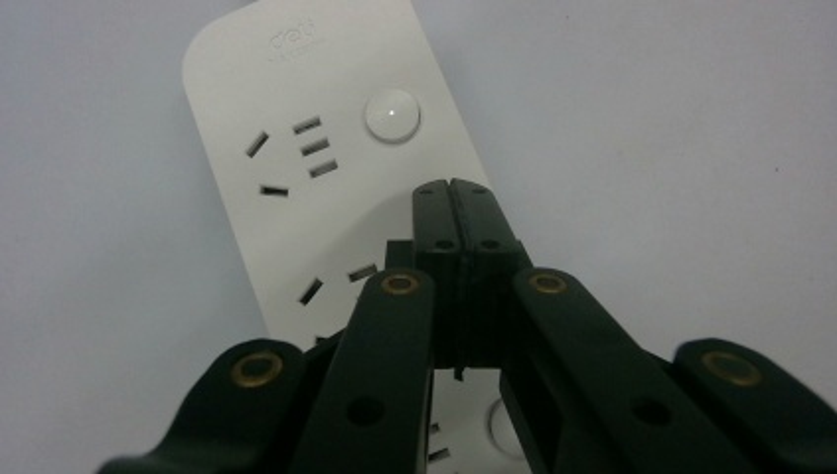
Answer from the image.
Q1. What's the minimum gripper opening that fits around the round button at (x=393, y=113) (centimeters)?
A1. 1.5 cm

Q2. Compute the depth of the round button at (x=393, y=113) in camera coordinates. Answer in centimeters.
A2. 11.7 cm

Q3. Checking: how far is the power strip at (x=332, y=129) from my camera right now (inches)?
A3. 4.7 in

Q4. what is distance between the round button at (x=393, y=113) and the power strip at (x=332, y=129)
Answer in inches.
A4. 0.7 in

